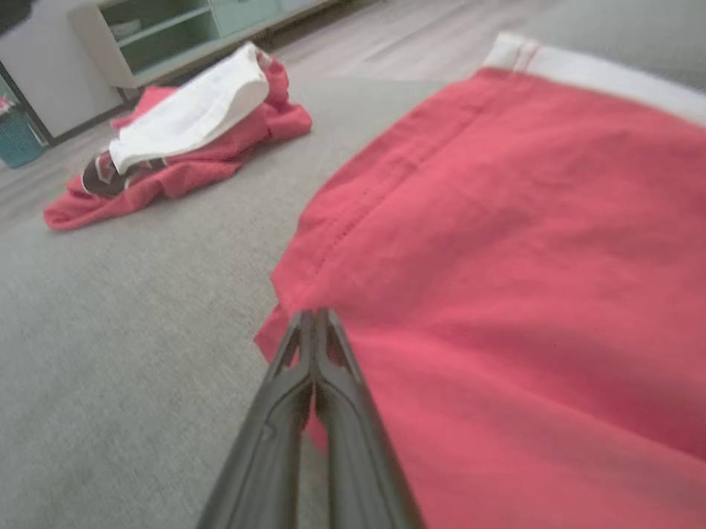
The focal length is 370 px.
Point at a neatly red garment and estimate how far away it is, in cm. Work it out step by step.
Location: (277, 122)
Endpoints: (62, 229), (289, 97)
Apparent size = √((289 - 62)² + (229 - 97)²) = 263 px
Physical size ≈ 21.6 cm
Distance from the camera = focal length × physical size / apparent size = 370 × 21.6 / 263 = 30.4 cm
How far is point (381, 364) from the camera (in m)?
0.093
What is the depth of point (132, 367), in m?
0.175
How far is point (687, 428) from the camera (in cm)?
7.0
